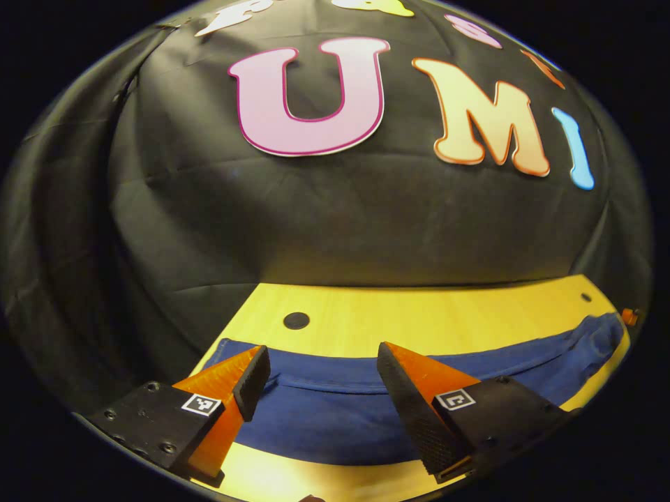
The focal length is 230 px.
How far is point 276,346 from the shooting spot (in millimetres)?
359

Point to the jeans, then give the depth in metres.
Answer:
(322, 411), 0.224 metres

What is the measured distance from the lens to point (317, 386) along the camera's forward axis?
261 mm

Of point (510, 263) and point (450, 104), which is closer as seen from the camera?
point (450, 104)

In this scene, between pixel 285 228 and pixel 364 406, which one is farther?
pixel 285 228

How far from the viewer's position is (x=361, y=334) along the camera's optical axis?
378mm

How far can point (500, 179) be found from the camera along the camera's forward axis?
1.137 feet

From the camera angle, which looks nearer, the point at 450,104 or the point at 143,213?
the point at 450,104

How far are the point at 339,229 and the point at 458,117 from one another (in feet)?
1.16

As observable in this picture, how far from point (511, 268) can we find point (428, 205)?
1.114 ft

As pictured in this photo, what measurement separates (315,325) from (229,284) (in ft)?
0.99

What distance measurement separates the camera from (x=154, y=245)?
493 mm

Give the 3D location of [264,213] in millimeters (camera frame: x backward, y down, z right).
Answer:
(-444, -89, -147)

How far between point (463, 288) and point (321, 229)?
36.9 centimetres

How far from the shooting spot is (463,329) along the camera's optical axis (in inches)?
13.86

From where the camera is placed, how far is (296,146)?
0.36m

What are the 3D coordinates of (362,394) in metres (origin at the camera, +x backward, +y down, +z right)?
(-0.250, 0.226, 0.042)

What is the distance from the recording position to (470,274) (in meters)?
0.47

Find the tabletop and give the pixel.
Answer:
[405, 317]
